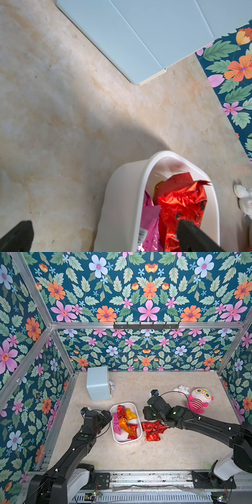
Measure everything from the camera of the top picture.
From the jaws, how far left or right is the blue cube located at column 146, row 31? Right: 3.7 cm
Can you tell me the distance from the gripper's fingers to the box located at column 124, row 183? About 5.6 cm
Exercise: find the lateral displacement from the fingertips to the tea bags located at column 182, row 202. Right: 7.0 cm
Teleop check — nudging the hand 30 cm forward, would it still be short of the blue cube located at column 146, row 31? No
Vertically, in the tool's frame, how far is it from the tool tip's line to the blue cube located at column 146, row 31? Up: 10.8 cm
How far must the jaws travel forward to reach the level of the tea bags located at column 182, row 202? About 4.7 cm
